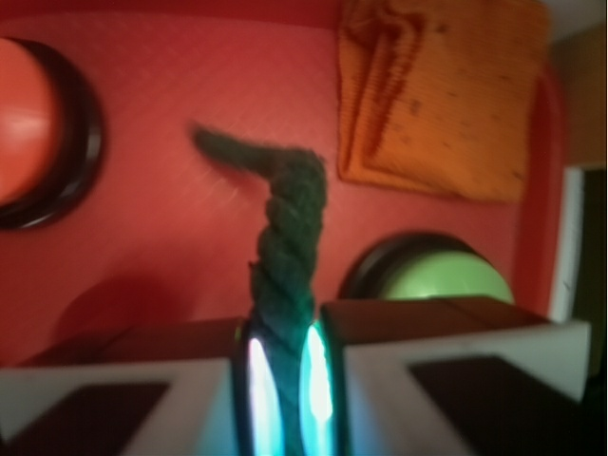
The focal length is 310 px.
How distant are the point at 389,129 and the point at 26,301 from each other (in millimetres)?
181

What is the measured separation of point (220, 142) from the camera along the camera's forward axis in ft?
0.445

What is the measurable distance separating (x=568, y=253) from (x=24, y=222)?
0.295 meters

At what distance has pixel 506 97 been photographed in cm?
15.0

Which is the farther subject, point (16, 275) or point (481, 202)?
point (481, 202)

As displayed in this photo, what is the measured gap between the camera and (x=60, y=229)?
13.7cm

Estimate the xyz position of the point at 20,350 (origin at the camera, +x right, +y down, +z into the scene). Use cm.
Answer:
(-12.9, 5.6, 13.7)

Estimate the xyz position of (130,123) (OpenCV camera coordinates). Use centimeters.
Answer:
(-7.2, -4.9, 13.9)

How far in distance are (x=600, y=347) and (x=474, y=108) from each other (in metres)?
0.189

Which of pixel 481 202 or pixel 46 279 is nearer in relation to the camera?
pixel 46 279

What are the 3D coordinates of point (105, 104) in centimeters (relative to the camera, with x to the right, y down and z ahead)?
(-8.3, -5.8, 13.7)

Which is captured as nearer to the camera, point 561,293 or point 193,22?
point 193,22

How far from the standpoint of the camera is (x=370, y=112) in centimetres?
14.0

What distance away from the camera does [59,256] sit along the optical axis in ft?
0.452

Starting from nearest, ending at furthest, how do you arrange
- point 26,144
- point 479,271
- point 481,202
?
1. point 26,144
2. point 479,271
3. point 481,202

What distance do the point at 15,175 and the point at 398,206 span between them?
0.166m

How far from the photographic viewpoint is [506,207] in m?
0.170

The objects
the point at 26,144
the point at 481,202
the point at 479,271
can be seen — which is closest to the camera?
the point at 26,144

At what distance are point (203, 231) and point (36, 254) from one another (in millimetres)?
77

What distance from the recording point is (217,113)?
5.67 inches

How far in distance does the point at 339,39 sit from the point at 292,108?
4.1 cm

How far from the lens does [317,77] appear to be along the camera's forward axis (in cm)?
14.9

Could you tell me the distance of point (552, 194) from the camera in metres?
0.160
